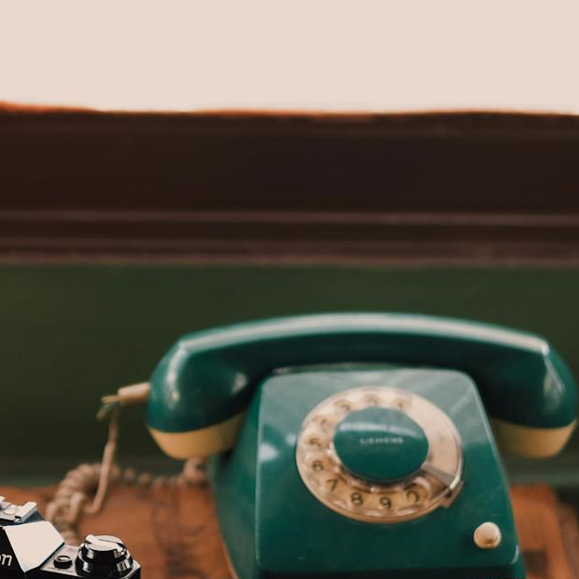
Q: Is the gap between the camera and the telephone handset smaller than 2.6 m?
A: yes
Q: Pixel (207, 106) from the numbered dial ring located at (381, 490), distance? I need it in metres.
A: around 0.35 m
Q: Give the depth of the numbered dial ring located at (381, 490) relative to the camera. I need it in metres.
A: around 1.23 m
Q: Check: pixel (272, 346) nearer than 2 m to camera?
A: yes
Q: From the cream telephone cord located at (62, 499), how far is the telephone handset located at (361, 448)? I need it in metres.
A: around 0.20 m
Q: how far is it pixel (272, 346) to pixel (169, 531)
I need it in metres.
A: around 0.13 m
